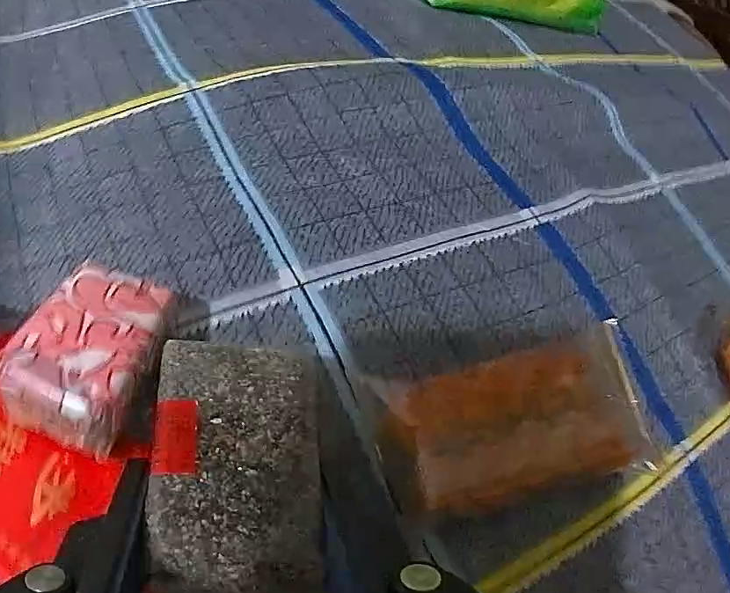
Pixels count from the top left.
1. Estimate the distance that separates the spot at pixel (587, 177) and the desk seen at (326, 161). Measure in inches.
approx 4.9 inches
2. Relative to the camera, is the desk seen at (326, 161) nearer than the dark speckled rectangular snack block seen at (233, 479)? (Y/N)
N.
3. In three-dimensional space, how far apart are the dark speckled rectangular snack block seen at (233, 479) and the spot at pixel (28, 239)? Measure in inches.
Straight line: 5.0 inches.
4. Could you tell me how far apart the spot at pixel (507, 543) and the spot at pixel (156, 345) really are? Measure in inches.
~4.3 inches
